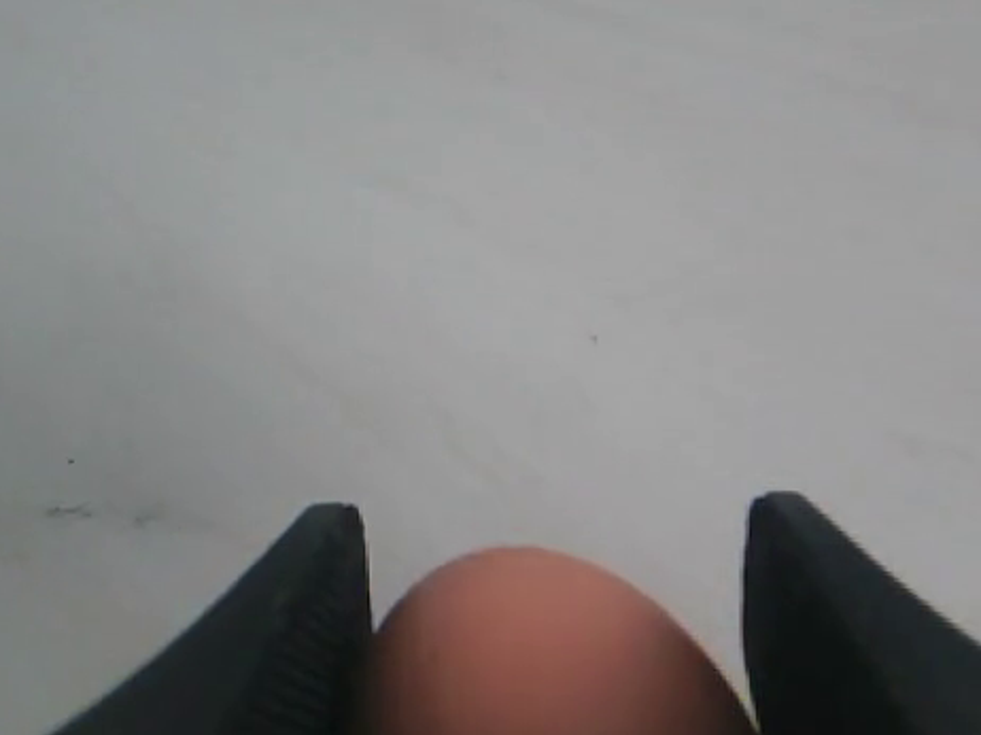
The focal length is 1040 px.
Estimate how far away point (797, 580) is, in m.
0.10
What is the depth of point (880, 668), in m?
0.08
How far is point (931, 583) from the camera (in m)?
0.23
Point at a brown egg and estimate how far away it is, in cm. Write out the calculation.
Pixel: (540, 704)
Edge pixels: (364, 693), (733, 693)
Span in pixels = 733 - 364 = 369 px
Physical span ≈ 3.7 cm
Distance = focal length * physical span / span in pixels = 1040 * 3.7 / 369 = 10.4 cm
